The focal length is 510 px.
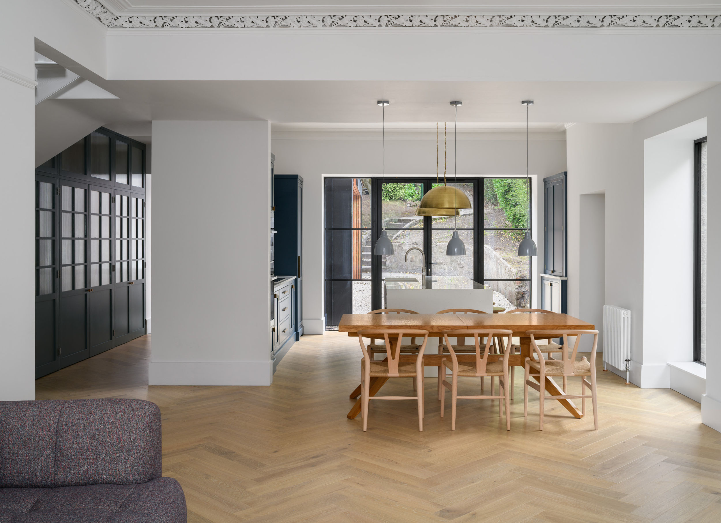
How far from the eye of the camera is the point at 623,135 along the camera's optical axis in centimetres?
526

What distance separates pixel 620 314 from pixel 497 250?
3004mm

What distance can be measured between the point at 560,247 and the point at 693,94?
3.11 metres

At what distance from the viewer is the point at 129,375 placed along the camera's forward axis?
5.38 m

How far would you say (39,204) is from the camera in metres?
5.15

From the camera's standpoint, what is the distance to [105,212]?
21.1ft

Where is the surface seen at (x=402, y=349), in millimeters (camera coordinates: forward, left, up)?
(4746, -392, -824)

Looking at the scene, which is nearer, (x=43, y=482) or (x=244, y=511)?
(x=43, y=482)

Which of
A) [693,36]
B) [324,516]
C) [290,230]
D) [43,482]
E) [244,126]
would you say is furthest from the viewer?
[290,230]

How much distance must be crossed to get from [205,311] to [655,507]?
398 centimetres

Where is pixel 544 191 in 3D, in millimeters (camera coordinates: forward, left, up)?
(7617, -2772, 1057)

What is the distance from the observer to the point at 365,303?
8102 millimetres

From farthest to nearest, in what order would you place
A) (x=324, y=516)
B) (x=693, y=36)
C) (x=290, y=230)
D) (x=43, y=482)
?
(x=290, y=230) > (x=693, y=36) > (x=324, y=516) > (x=43, y=482)

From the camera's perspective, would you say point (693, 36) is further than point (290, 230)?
No

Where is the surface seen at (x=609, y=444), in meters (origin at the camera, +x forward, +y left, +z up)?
(3.50, -1.73, -1.27)

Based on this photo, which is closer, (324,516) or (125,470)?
(125,470)

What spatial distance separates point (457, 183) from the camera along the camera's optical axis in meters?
8.02

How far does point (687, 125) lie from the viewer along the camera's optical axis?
13.8 ft

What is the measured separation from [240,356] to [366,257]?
3.41m

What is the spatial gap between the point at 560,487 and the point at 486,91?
288cm

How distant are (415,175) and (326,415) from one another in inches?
180

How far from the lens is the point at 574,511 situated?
2590 millimetres

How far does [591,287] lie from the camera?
6.44m
